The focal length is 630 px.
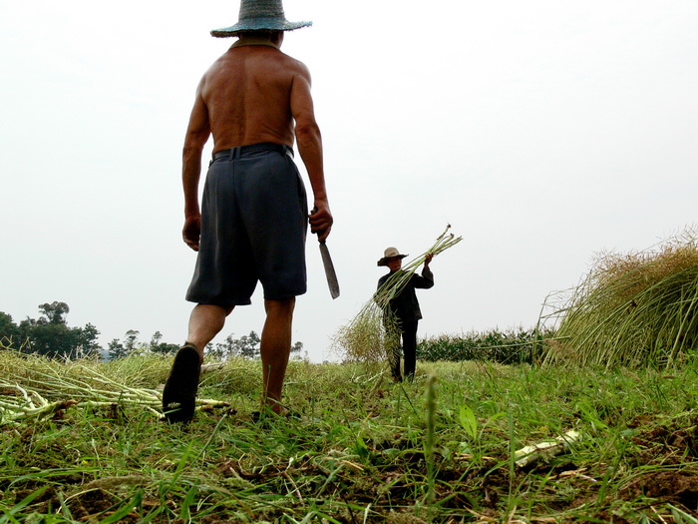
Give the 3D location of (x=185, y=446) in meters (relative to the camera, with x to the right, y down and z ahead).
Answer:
(-0.66, 0.74, 2.55)

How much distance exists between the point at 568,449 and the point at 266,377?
1984mm

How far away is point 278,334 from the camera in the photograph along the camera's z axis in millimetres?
3648

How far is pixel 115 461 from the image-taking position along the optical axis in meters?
2.17

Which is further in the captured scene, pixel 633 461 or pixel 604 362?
pixel 604 362

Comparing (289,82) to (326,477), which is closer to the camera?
(326,477)

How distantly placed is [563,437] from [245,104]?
2.64 metres

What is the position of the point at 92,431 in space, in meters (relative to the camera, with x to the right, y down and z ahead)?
(-1.09, 0.72, 2.68)

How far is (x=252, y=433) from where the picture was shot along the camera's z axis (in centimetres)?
267

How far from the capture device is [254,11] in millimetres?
4043

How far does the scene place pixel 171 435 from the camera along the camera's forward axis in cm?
300

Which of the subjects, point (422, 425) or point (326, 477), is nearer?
point (326, 477)

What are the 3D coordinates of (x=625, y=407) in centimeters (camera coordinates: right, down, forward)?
(119, 63, 273)

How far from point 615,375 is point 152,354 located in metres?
5.22

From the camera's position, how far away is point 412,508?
1742 mm

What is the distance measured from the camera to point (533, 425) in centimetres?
259

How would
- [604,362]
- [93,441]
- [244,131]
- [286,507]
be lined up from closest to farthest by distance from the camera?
1. [286,507]
2. [93,441]
3. [244,131]
4. [604,362]

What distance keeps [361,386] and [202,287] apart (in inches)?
107

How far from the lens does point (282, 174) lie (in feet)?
12.1

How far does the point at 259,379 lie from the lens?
241 inches

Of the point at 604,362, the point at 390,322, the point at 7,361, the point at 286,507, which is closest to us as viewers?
the point at 286,507

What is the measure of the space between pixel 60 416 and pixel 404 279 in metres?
4.84

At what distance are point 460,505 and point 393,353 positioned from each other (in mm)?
5266
